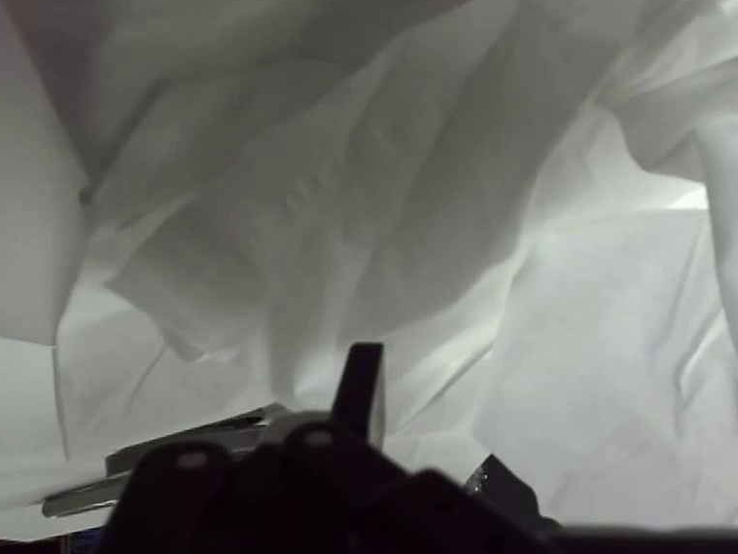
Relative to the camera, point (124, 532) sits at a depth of 95 mm.
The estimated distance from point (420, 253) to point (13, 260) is 127 mm.
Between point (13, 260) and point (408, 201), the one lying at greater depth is point (13, 260).
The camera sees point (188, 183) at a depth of 167 mm.
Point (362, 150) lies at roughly 170 mm from the camera.
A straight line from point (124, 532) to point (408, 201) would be 109 mm long.
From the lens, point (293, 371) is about 186 mm away.
